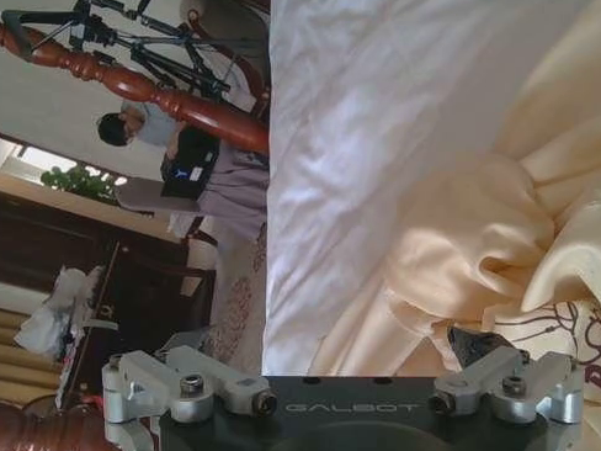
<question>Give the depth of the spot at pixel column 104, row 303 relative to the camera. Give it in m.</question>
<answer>3.278 m.</answer>
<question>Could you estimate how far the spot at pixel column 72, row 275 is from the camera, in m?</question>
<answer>3.494 m.</answer>
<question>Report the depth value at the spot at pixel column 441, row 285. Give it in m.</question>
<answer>0.293 m.</answer>
